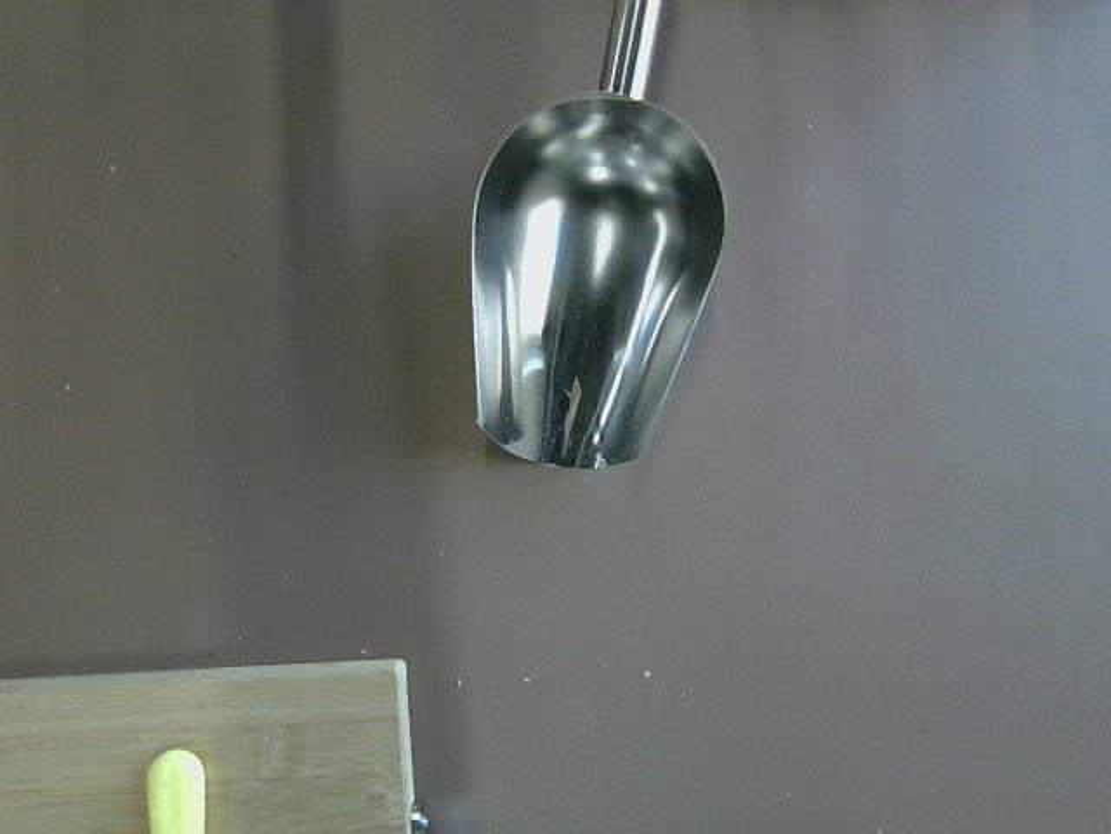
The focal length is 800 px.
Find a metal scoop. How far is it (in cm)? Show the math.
Pixel: (591, 296)
Opposite edges: (597, 91), (597, 468)
Apparent size = 468 - 91 = 377 px
True size ≈ 14.4 cm
Distance from the camera = focal length * true size / apparent size = 800 * 14.4 / 377 = 30.6 cm
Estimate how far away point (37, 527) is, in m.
0.34
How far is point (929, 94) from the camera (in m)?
0.34
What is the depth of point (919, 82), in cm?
34.5
